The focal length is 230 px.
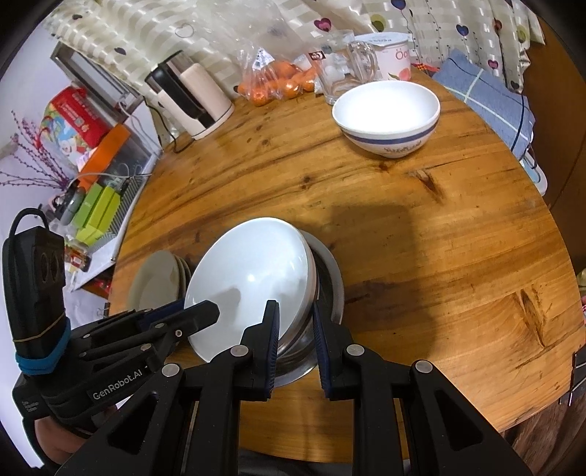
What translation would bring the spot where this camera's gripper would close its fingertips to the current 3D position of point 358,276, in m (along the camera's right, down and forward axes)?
(0.054, -0.013, 0.052)

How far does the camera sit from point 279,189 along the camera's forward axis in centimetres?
27.0

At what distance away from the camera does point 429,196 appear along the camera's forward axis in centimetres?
18.0

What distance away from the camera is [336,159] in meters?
0.251

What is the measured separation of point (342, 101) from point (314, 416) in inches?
12.01

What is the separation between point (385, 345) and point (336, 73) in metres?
0.339

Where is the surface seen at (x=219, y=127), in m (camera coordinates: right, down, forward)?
(-0.180, -0.300, 0.479)

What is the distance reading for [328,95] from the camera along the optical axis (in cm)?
29.6

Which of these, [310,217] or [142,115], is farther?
[142,115]

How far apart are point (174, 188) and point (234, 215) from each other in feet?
0.811

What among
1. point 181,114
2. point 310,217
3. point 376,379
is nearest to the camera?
point 376,379

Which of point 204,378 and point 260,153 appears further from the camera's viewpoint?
point 260,153

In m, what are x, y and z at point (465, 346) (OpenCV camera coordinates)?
(0.127, 0.071, 0.117)

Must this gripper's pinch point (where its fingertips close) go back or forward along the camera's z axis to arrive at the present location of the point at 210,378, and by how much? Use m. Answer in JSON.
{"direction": "back", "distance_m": 0.067}

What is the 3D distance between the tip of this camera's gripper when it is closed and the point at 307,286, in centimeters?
2.0

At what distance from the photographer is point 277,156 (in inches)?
12.02

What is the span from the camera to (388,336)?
14.9 centimetres

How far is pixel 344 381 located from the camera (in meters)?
0.067

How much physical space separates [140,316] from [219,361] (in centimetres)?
12.7

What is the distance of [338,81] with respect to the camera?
0.259 meters

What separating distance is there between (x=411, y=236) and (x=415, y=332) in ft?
0.265

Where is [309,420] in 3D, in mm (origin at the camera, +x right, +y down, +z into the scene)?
(13, 138, 142)

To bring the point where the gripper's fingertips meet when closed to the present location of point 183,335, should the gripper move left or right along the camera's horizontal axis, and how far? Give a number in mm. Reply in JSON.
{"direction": "left", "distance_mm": 75}

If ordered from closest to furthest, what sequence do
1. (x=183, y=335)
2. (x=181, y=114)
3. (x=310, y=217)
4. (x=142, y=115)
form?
1. (x=183, y=335)
2. (x=310, y=217)
3. (x=181, y=114)
4. (x=142, y=115)

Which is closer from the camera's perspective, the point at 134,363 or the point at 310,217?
the point at 134,363

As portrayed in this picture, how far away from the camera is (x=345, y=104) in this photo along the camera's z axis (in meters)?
0.206

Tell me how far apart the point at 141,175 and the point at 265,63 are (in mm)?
569
